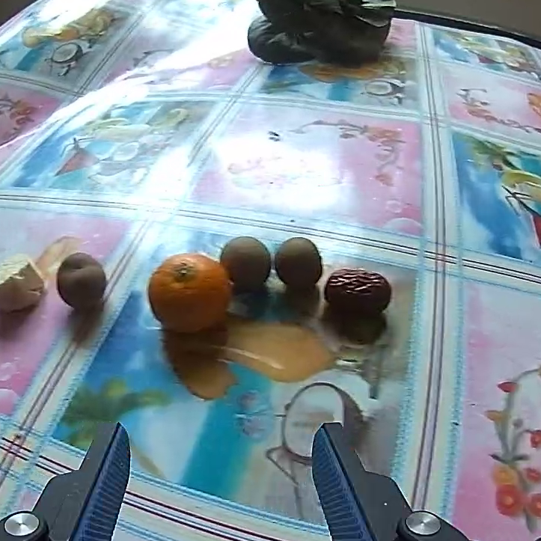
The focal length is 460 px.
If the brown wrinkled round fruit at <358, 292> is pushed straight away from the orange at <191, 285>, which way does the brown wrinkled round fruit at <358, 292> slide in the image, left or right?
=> Right
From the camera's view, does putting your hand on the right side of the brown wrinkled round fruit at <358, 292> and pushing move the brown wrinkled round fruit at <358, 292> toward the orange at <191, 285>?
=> Yes
